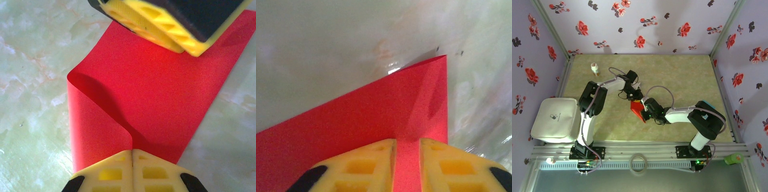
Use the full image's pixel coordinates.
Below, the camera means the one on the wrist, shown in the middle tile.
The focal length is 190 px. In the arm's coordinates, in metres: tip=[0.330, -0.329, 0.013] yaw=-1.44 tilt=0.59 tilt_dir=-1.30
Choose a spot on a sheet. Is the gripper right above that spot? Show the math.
Sheet: pixel (371, 114)
Going straight down, the gripper lands at: (406, 135)
Offset right in the picture: about -0.018 m
Offset up in the picture: about 0.021 m
Picture right, in the arm's axes = (cos(yaw), sin(yaw)) = (cos(-1.44), sin(-1.44)) = (0.130, -0.991)
Picture up, in the arm's axes = (-sin(yaw), cos(yaw)) = (0.991, 0.130)
Move = offset right * picture right + offset up * picture up = -0.018 * (0.130, -0.991) + 0.021 * (0.991, 0.130) = (0.018, 0.021) m
New position = tip + move = (0.330, -0.329) + (0.018, 0.021) = (0.348, -0.308) m
Distance to move = sqrt(0.018^2 + 0.021^2) = 0.028 m
Lined up (within 0.02 m)? 0.028 >= 0.02, so no
